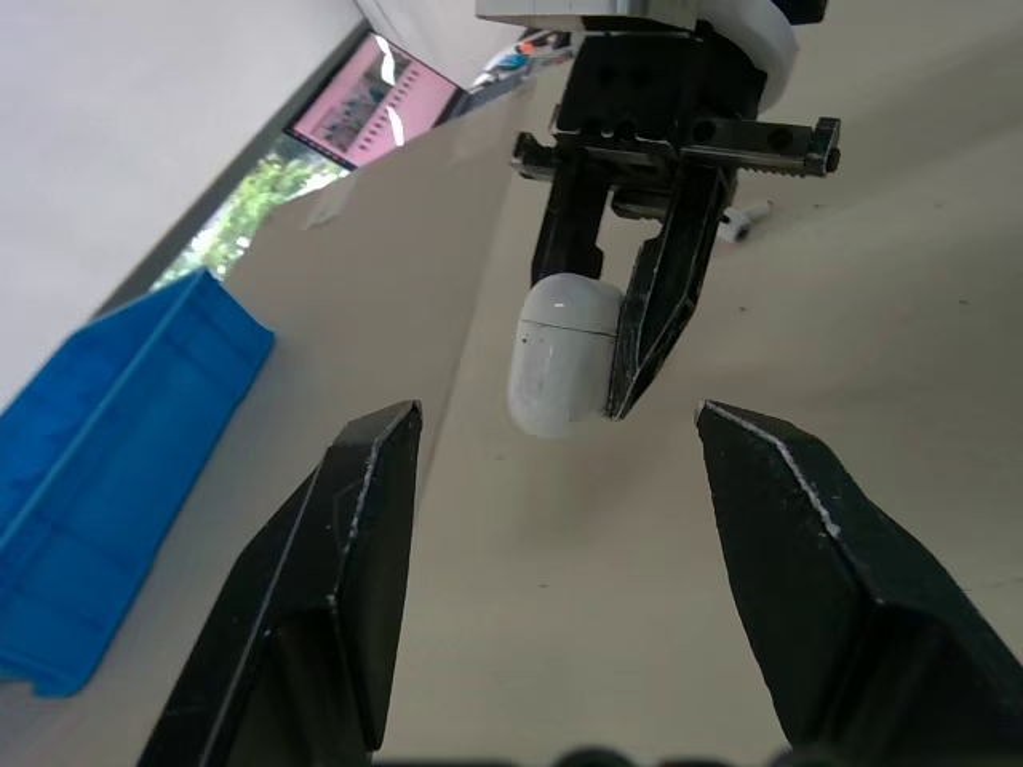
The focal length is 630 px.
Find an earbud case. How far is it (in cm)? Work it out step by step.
Pixel: (558, 350)
Edge pixels: (549, 438), (575, 274)
Span in pixels = √((575 − 549)² + (438 − 274)²) = 166 px
Physical span ≈ 5.0 cm
Depth = focal length × physical span ÷ span in pixels = 630 × 5.0 ÷ 166 = 19.0 cm
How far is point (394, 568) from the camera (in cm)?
7.8
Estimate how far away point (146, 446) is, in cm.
42.7
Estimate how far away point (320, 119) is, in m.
0.996
